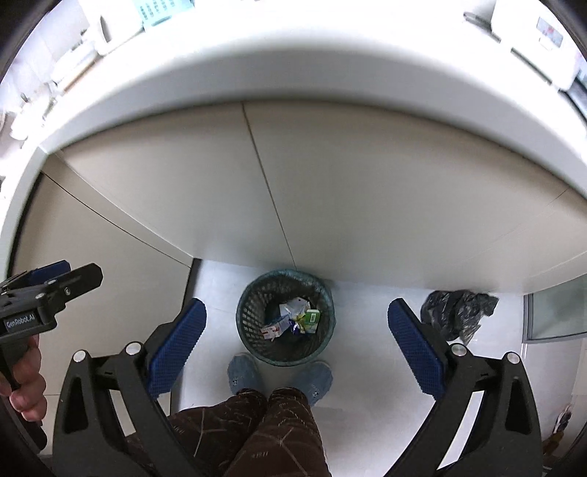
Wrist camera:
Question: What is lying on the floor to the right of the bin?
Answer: It is a crumpled black plastic bag.

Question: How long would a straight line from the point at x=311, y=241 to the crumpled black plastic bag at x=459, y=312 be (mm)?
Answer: about 629 mm

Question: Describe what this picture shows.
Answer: A view looking down past a pale counter at a white floor, with a dark bin holding some litter, a crumpled black plastic bag, a person's feet in blue footwear, and black and blue gripper parts in front.

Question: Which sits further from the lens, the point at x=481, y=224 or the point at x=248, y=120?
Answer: the point at x=481, y=224

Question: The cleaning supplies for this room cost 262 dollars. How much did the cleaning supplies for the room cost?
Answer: They cost 262 dollars.

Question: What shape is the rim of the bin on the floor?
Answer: Round

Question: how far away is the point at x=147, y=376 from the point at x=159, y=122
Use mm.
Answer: about 218 mm

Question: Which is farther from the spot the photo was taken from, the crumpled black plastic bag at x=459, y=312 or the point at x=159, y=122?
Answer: the crumpled black plastic bag at x=459, y=312

